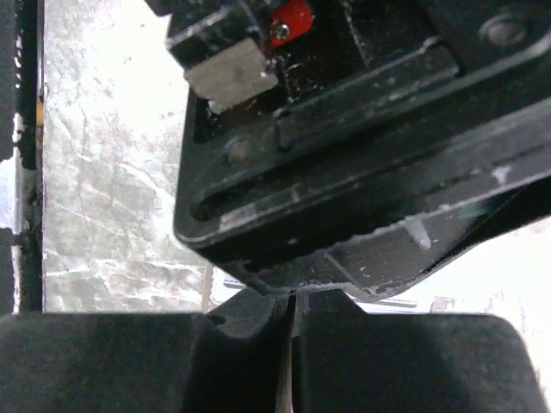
Query: Of point (182, 261) and point (516, 218), is the latter farther from the camera?
Result: No.
Query: How far away does point (38, 116) sit from the point where this was shot? Answer in a sentence.
Result: Point (38, 116) lies at roughly 0.156 m from the camera.
Query: Could you estimate how far point (149, 245) is from the camera? Answer in a sentence.
Result: Along the camera's viewing axis, point (149, 245) is 0.165 m out.
Query: depth from camera for point (123, 34)
Answer in a sentence.
Result: In this image, the depth of point (123, 34) is roughly 0.151 m.
